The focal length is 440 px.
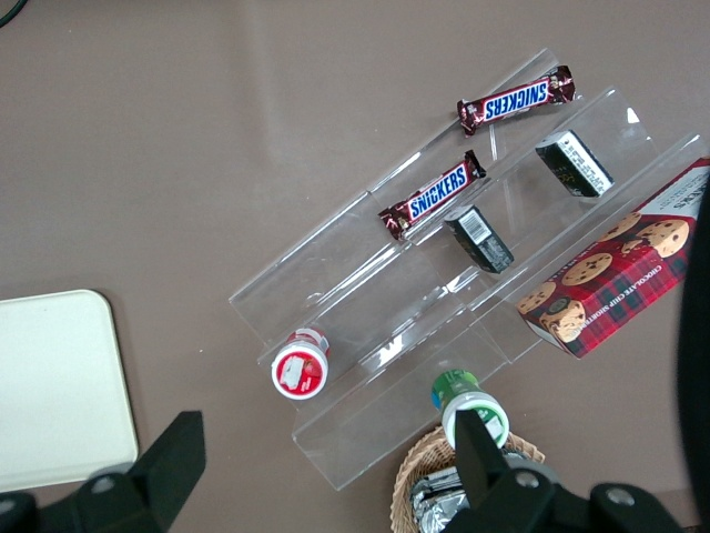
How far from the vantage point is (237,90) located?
56.6cm

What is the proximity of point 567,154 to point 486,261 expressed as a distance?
0.126 metres

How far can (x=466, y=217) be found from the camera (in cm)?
43.2

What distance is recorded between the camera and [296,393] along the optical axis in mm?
436

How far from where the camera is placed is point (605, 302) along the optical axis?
36.9 centimetres

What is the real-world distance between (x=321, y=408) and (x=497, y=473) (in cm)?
46.8

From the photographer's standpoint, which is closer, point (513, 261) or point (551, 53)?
point (513, 261)

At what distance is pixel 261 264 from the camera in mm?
582

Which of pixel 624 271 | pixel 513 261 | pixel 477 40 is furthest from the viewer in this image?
pixel 477 40

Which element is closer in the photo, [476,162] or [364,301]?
[476,162]

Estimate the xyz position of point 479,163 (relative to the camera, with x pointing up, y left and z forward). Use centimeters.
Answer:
(11.9, -14.1, 52.7)

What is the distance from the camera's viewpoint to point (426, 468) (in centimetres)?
60.2

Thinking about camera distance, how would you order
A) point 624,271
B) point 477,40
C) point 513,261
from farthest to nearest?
point 477,40 > point 513,261 > point 624,271

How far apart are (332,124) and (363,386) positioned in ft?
1.089

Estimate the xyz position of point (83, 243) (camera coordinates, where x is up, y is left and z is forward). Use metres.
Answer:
(0.025, 0.362, 0.577)

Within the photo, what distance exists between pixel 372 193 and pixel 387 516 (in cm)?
44.7

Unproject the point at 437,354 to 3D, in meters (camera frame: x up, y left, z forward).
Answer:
(-0.100, -0.083, 0.479)

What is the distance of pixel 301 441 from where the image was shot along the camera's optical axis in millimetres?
504

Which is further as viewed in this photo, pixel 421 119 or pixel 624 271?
pixel 421 119

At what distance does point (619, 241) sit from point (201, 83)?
1.687ft

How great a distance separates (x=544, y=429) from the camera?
0.611 m

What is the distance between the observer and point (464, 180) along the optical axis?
497mm

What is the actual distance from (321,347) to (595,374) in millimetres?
388
